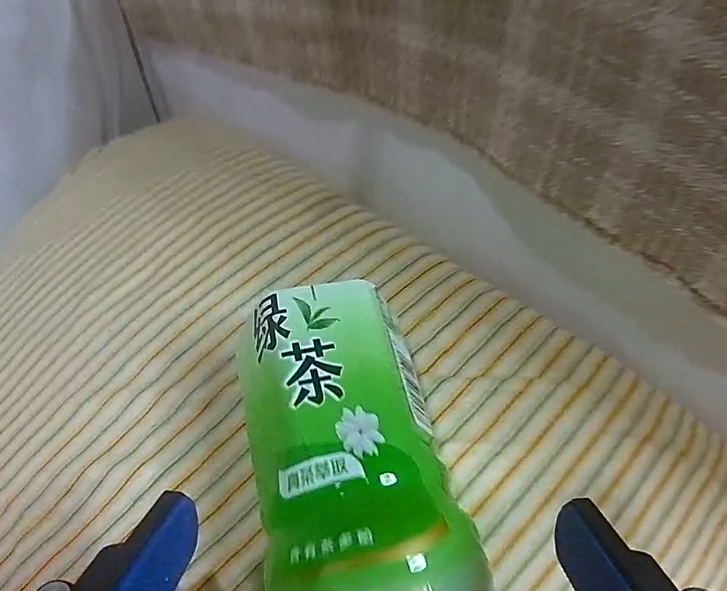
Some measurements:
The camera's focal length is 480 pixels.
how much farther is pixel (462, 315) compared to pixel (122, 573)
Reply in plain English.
In this image, pixel (462, 315) is behind pixel (122, 573) by roughly 149 mm.
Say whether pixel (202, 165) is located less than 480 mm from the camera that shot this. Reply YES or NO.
YES
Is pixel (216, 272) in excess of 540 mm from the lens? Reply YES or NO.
NO
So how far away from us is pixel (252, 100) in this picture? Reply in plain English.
Measured from the camera, pixel (252, 100) is 277 mm away.
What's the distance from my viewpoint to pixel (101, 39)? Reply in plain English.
From the viewpoint of this photo, pixel (101, 39) is 297 mm away.
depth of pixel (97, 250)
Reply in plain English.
In camera coordinates, pixel (97, 250) has a depth of 250 mm.
